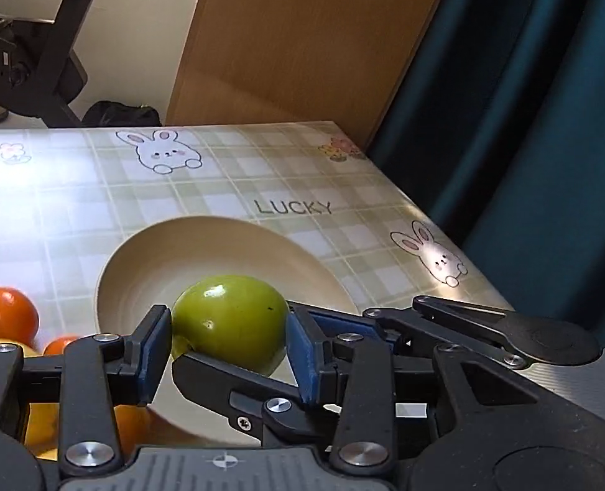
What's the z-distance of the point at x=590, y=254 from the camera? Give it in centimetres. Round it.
47 centimetres.
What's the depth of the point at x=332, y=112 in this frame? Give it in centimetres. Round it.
The camera is 69 centimetres from the point at x=332, y=112.
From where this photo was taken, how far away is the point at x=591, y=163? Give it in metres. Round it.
Looks like 0.45 metres.
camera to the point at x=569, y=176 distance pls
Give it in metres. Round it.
About 0.48 metres.
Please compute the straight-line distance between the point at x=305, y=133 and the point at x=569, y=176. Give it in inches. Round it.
Best guess: 14 inches.
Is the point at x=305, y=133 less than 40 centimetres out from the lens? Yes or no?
No.
